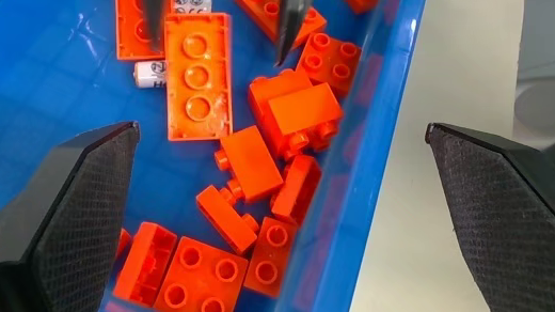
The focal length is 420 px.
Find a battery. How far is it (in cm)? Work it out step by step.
Position in the image: (149, 73)
Edge pixels: (133, 74), (164, 74)
Span in the image = 164 - 133 = 31 px
Real span: about 1.5 cm
Depth = focal length * real span / span in the image = 420 * 1.5 / 31 = 20.3 cm
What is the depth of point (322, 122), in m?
0.184
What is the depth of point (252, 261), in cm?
17.2
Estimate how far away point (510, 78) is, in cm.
24.8
